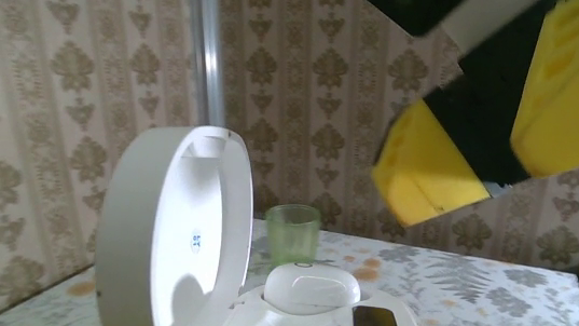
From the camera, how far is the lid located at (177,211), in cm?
Estimated at 7.1 cm.

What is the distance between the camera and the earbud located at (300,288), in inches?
I'd estimate 3.5 in.

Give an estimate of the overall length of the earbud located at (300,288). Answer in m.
Around 0.020 m, longest side.

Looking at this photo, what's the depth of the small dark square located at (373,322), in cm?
I'd say 8.0 cm.

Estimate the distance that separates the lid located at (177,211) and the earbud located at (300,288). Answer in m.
~0.031 m

